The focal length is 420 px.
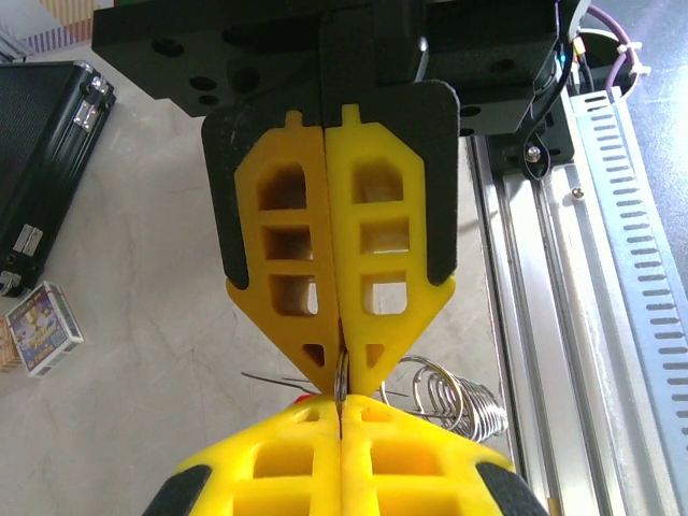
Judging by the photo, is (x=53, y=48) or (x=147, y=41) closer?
(x=147, y=41)

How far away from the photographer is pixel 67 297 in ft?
1.565

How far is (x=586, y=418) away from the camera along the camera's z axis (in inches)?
11.99

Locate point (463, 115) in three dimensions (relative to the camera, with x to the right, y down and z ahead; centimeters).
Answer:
(3.6, -4.1, 12.1)

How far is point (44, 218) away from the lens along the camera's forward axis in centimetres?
49.1

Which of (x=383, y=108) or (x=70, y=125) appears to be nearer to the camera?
(x=383, y=108)

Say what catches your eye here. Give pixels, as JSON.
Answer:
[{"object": "keyring", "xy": [341, 385]}]

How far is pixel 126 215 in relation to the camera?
1.626 ft

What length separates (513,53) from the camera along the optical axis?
96mm

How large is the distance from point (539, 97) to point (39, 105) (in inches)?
22.19

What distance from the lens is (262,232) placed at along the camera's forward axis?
0.091 metres

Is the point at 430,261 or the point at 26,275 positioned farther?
the point at 26,275

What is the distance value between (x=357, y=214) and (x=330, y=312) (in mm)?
22

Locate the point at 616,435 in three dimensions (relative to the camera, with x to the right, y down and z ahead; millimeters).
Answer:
(196, 124, 294)

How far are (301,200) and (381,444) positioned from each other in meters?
0.056

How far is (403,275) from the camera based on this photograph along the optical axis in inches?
3.58

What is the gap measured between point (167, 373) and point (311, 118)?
1.274 feet

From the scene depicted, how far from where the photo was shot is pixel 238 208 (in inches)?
3.57
